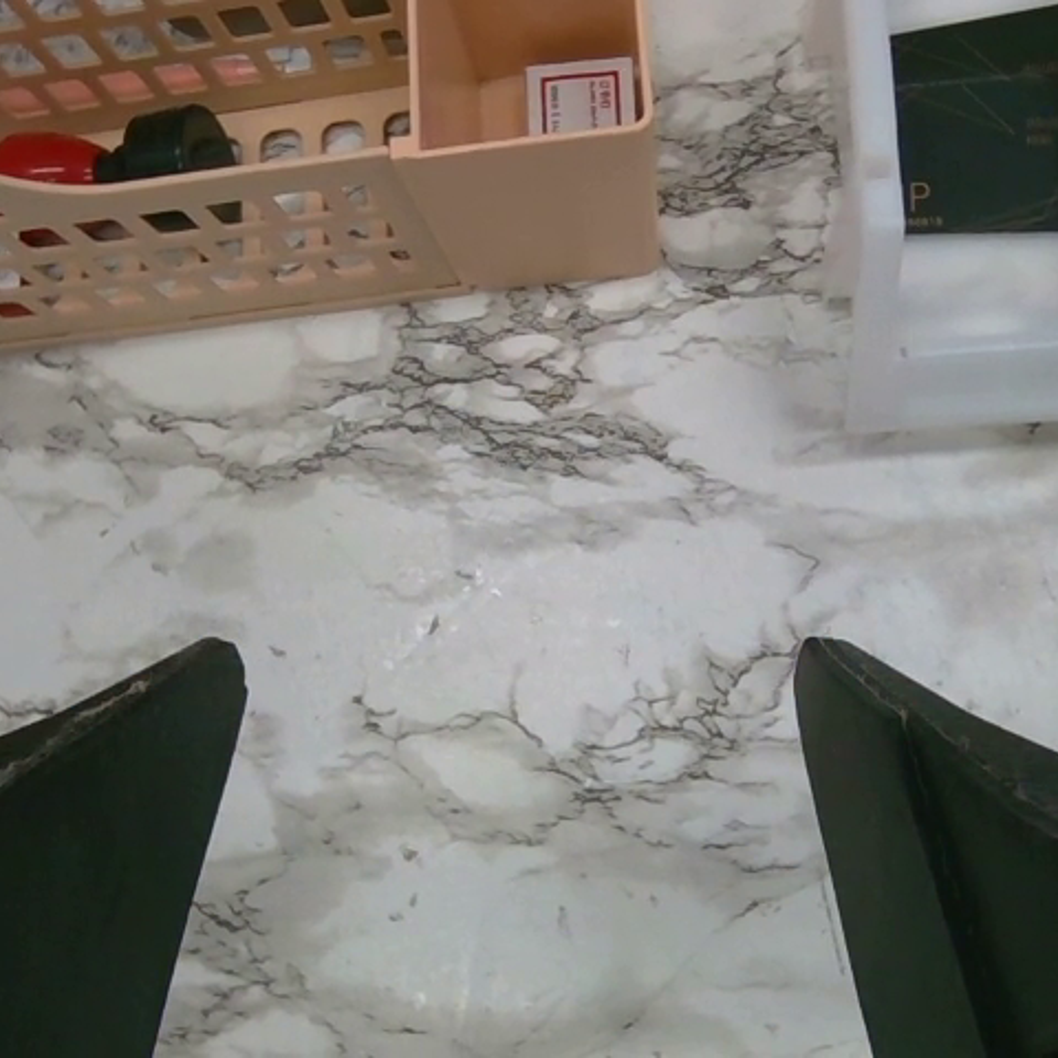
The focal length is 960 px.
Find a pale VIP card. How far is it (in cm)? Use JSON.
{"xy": [583, 93], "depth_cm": 32.6}
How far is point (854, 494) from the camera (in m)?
0.311
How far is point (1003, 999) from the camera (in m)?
0.083
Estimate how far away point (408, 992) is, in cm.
30.5
